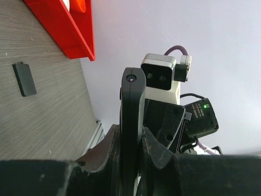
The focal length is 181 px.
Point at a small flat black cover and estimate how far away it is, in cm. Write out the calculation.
Position in the image: (25, 79)
Edges: (19, 62), (30, 95)
Size in the image = √((30 − 19)² + (95 − 62)²) = 35 px
True size ≈ 6.0 cm
Depth = focal length × true size ÷ size in the image = 181 × 6.0 ÷ 35 = 31.0 cm
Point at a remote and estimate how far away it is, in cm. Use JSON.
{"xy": [133, 107], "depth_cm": 9.6}
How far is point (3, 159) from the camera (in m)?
0.247
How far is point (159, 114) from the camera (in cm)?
22.9
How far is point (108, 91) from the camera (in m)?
0.741
